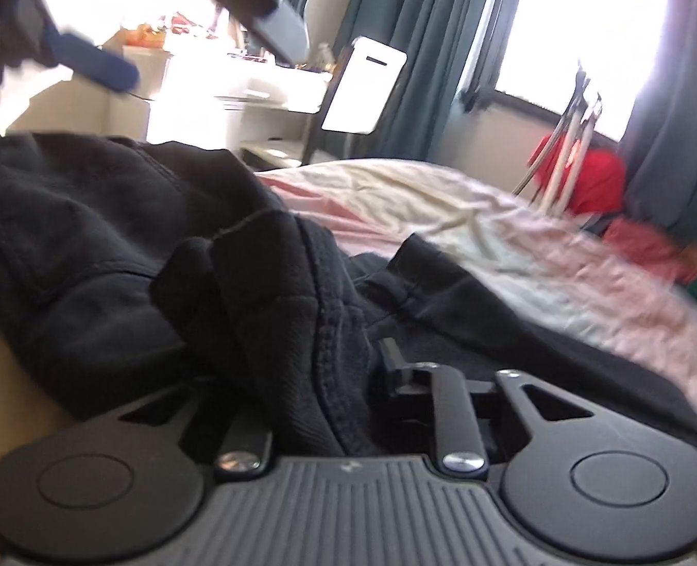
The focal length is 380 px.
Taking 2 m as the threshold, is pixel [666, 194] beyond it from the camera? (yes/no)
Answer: No.
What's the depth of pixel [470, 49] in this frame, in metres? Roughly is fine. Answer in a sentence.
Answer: Pixel [470, 49] sits about 1.5 m away.
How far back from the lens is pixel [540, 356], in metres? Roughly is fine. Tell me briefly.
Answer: Close to 0.2 m.
